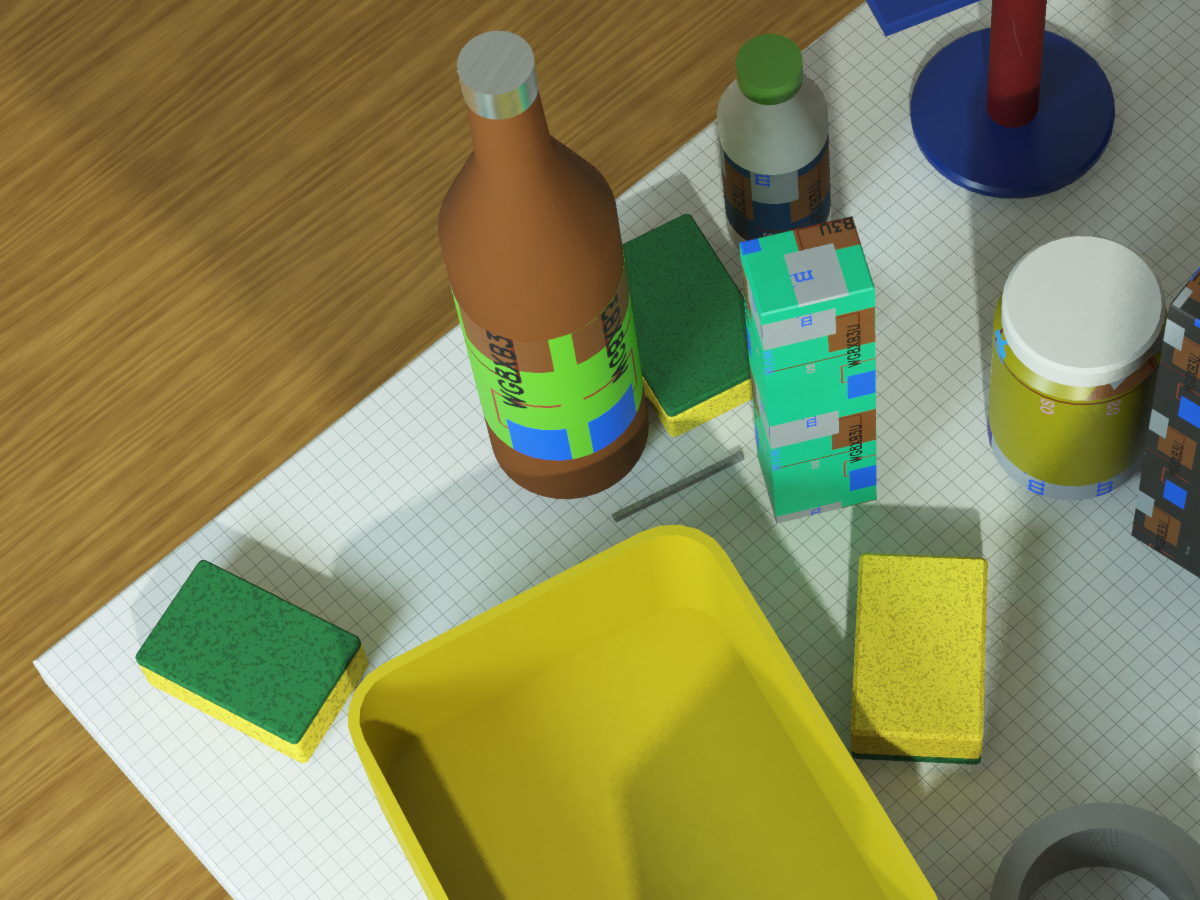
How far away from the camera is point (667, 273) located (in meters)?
1.42

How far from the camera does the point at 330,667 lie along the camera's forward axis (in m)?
1.33

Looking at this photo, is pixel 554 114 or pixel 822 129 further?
pixel 554 114

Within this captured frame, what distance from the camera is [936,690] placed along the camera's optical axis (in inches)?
51.23

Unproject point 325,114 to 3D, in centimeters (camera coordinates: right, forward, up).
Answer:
(-22.3, 240.7, 27.2)

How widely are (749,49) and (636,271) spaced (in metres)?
0.13

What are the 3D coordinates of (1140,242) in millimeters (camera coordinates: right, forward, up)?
(261, 1433, 100)

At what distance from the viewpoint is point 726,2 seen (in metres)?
2.42

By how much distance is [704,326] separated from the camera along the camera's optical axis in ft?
4.59

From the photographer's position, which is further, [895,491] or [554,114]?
[554,114]

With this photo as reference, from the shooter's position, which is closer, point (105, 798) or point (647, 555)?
point (647, 555)

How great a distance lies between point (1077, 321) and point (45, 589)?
114.8 centimetres

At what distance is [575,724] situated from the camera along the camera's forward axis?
1338 millimetres

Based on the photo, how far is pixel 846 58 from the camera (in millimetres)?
1497

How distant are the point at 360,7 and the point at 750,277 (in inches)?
51.05

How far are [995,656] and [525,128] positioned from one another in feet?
1.14

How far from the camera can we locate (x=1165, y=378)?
122.4 centimetres
